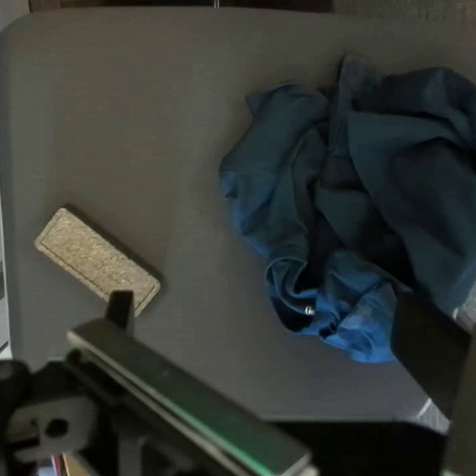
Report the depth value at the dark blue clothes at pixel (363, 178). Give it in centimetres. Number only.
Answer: 41.7
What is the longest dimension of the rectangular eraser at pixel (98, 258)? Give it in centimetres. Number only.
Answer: 13.0
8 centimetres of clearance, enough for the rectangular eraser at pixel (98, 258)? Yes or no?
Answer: yes
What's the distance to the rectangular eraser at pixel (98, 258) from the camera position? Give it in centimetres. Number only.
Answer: 48.8
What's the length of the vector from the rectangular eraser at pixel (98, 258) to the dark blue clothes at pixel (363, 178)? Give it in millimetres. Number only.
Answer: 259
